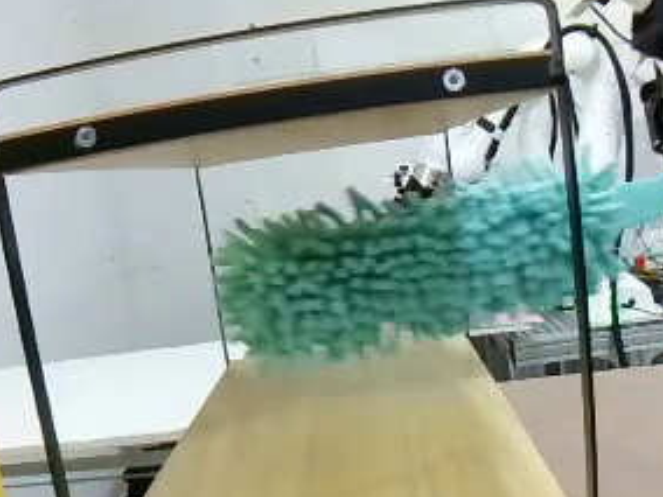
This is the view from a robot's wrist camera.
camera depth of the surface at column 194, row 351: 159 cm.
the surface at column 255, row 316 observed depth: 55 cm.
the surface at column 192, row 19 depth estimate: 364 cm.
depth at the surface at column 171, row 204: 368 cm.
distance from the surface at column 171, row 204 to the surface at column 330, row 246: 321 cm.
the surface at column 274, row 488 → the surface at column 194, row 351 length: 122 cm.
the surface at column 330, row 246 distance to camera: 55 cm.
depth margin the surface at column 274, row 488 over the surface at column 327, row 92: 11 cm.
